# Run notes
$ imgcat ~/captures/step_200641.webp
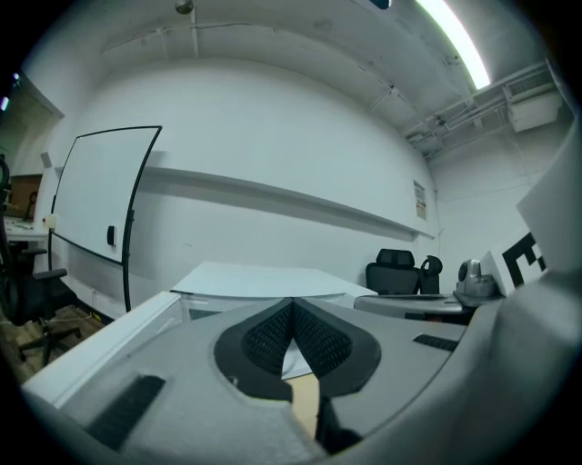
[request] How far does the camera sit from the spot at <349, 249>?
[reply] Approximately 116.0 cm.
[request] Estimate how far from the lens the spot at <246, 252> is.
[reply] The depth is 92.5 cm.
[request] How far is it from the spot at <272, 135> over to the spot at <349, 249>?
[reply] Around 114.0 cm.
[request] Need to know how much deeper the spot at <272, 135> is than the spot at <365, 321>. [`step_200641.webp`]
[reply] Looks like 85.8 cm.
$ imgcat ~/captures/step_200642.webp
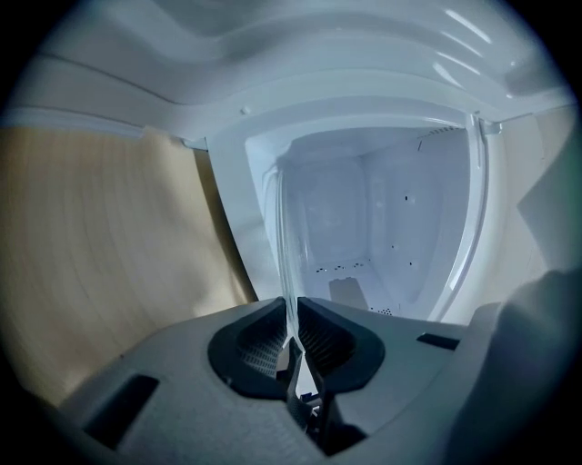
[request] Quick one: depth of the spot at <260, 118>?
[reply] Maybe 6.1 cm.
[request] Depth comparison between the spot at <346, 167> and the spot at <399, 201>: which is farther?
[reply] the spot at <346, 167>
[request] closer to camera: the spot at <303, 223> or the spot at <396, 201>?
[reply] It looks like the spot at <396, 201> is nearer.
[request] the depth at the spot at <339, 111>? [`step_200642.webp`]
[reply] It's about 6.0 cm away.
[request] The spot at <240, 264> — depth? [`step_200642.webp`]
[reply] 13.7 cm or so.
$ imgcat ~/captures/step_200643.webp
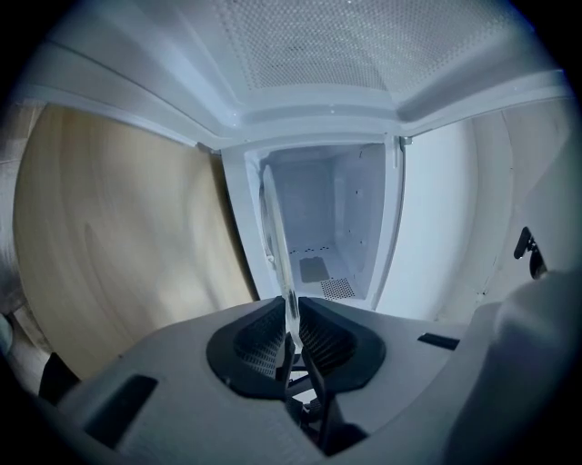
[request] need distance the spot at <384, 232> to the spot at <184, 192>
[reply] I get 25.4 cm.
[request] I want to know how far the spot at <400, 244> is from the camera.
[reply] Depth: 46.9 cm.
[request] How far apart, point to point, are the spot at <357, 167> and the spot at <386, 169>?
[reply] The distance is about 8.9 cm.
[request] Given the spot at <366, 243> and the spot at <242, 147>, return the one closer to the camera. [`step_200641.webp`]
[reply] That's the spot at <242, 147>.
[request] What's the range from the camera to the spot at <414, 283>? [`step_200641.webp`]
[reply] 84.8 cm or so.
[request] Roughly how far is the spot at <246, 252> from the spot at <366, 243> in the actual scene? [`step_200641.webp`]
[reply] Straight line: 107.1 cm.
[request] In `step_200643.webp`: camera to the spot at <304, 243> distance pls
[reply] About 46.3 cm.
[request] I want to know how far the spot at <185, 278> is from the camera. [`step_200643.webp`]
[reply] The depth is 10.0 cm.
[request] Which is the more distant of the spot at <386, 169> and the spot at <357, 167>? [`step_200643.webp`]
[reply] The spot at <357, 167> is the farther one.
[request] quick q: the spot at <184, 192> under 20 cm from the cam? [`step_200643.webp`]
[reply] yes
